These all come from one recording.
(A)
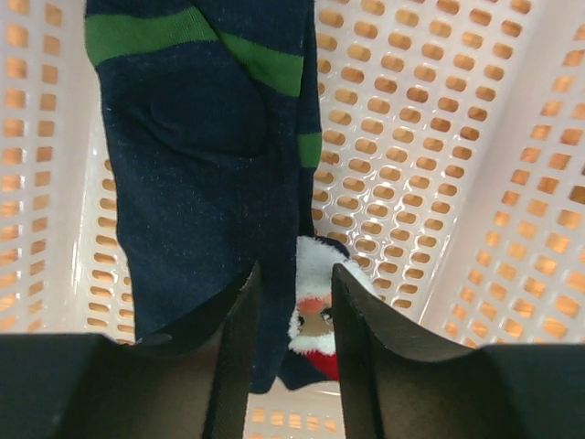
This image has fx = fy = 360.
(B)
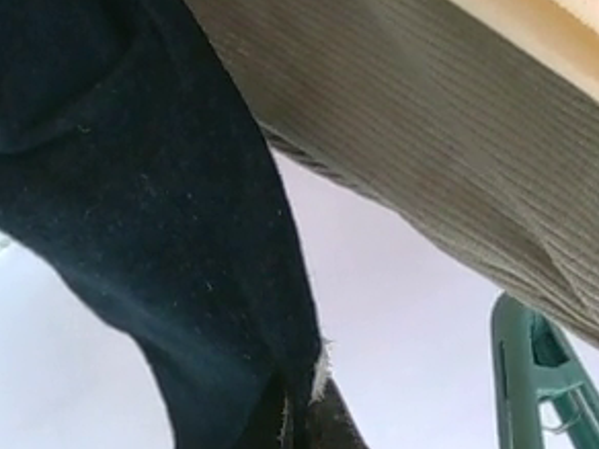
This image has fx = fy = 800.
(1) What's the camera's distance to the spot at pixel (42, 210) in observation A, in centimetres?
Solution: Roughly 15.3 centimetres.
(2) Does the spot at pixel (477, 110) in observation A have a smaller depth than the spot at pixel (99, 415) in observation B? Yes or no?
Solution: Yes.
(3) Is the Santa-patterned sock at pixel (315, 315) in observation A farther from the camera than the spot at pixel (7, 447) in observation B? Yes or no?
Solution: No.
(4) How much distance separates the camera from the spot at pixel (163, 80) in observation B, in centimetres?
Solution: Roughly 14.5 centimetres.
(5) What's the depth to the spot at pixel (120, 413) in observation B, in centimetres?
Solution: Roughly 74.8 centimetres.
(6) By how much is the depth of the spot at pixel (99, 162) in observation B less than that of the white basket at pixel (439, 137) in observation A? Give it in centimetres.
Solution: 2.4 centimetres.
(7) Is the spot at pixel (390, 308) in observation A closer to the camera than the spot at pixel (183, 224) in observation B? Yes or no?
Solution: Yes.
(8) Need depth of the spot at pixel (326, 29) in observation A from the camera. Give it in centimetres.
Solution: Roughly 15.1 centimetres.
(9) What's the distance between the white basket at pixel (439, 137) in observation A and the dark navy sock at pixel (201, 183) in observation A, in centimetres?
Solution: Roughly 11.4 centimetres.
